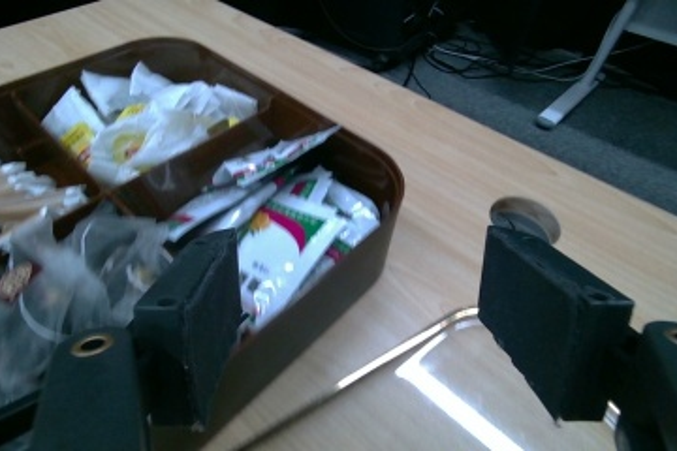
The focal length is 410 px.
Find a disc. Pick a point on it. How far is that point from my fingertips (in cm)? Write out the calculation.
Where the fingertips would meet: pixel (358, 249), depth ≈ 11.2 cm
Disc: pixel (525, 218), depth ≈ 30.2 cm
Ahead = object depth - fingertip depth = 30.2 - 11.2 = 19.0 cm
Right of the fingertips ≈ 13.9 cm
Down from the fingertips ≈ -1.1 cm
Total distance = √(ahead² + right² + down²) = √(19.0² + 13.9² + (-1.1)²) = 23.6 cm
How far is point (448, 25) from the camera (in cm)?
183.9
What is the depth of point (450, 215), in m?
0.296
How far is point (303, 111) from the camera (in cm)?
27.0
